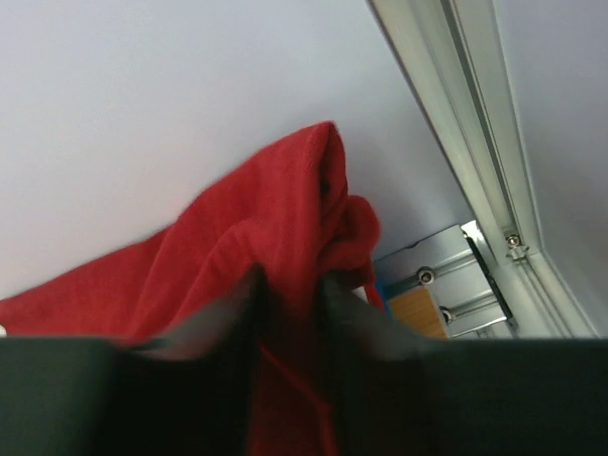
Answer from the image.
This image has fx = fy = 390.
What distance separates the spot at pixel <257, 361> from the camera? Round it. 12 centimeters
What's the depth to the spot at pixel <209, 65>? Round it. 13 centimeters
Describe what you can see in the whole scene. A crumpled red cloth rises in front of a pale, plain surface. To the right are a light-coloured metal frame or rail, some silver hardware with screws, and a small wood-coloured piece. A dark, blurry shape covers the bottom of the view.
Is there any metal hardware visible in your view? Yes, on the right side.
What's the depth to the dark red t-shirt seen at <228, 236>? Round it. 16 centimeters
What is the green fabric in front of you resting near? The fabric is red, not green, and it is in front of a pale surface near some metal hardware.
